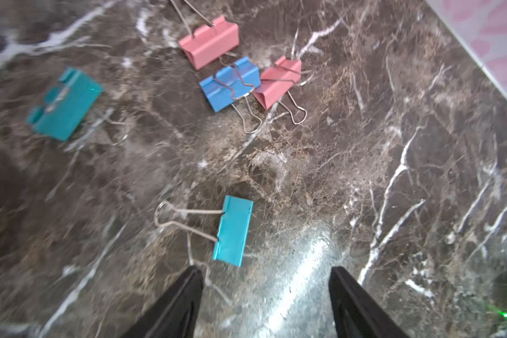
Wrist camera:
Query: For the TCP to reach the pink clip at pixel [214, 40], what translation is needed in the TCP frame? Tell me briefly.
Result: It needs 4.7 centimeters to the left, 10.7 centimeters up and 14.4 centimeters forward.
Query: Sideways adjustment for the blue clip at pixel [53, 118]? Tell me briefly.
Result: Probably 15.7 centimeters to the left.
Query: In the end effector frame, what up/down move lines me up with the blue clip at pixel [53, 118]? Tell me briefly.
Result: Looks like 5.5 centimeters up.
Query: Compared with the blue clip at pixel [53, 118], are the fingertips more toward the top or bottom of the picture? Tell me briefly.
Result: The fingertips are closer to the bottom edge than the blue clip at pixel [53, 118].
